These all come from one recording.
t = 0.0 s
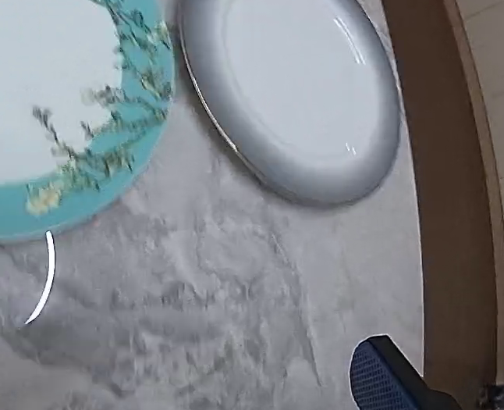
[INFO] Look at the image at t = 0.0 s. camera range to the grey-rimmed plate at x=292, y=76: 11.4 in
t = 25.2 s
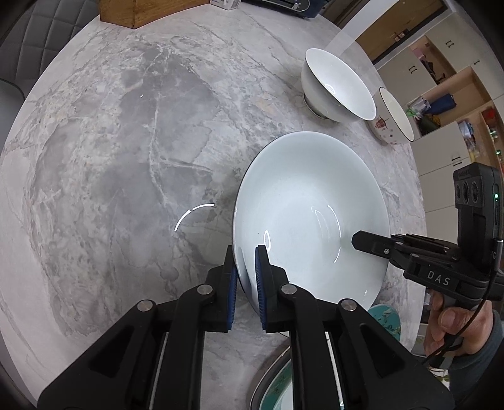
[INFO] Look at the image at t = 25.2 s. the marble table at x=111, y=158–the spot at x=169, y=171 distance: 2.6 in
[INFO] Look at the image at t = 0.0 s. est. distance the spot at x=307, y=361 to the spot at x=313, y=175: 4.2 in
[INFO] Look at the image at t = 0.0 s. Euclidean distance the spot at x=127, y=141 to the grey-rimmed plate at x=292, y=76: 4.9 in
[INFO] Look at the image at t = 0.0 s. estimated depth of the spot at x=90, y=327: 7.5 in
